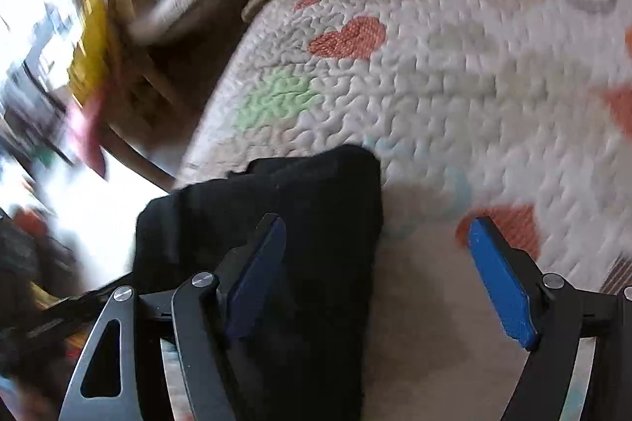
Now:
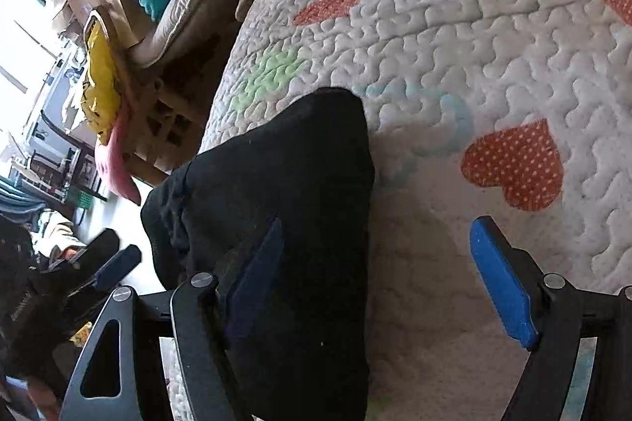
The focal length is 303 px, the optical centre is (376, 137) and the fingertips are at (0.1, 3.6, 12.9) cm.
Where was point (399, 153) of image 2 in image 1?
[401, 212]
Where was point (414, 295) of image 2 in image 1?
[403, 336]
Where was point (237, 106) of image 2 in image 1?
[240, 123]
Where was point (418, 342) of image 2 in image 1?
[405, 374]
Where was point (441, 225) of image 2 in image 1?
[433, 281]
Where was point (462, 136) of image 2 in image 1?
[460, 208]
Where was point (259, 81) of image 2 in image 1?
[266, 102]
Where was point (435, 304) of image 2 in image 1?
[421, 345]
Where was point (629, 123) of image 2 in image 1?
[601, 218]
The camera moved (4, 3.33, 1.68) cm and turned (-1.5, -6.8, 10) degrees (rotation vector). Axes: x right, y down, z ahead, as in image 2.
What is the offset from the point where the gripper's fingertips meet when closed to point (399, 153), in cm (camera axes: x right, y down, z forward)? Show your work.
In image 1: (401, 212)
Lens distortion: small
Without the rotation = (401, 212) rotated by (1.5, 6.8, -10) degrees = (450, 196)
Parallax in x = 450 − 399 = 51 px
Pixels from centre = 450 − 376 = 74 px
Depth = (focal length × move right − pixels from centre × move ahead) ÷ parallax = (303 × 4 − 74 × 1.68) ÷ 51 = (1212 − 124.32) ÷ 51 = 1087.68 ÷ 51 = 21.3 cm
Right of the camera = (x − centre x) × depth ÷ focal length = (399 − 376) × 21.3 ÷ 303 = 1.6 cm
Down from the camera = (y − centre y) × depth ÷ focal length = (153 − 137) × 21.3 ÷ 303 = 1.1 cm
From the fingertips = (right, down, depth) − fingertips = (1.6, 1.1, 21.3) − (0.1, 3.6, 12.9) = (1.5, -2.5, 8.4) cm
Is that point where the fingertips would close? no
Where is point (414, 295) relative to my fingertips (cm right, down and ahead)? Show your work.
In image 1: (403, 336)
Lens distortion: too large to triangulate
Depth by eye ≈ 16.0 cm
Right of the camera ≈ 2.2 cm
Down from the camera ≈ 9.3 cm
From the fingertips = (right, down, depth) − fingertips = (2.2, 9.3, 16.0) − (0.1, 3.6, 12.9) = (2.1, 5.7, 3.1) cm
Is that point where the fingertips would close? no
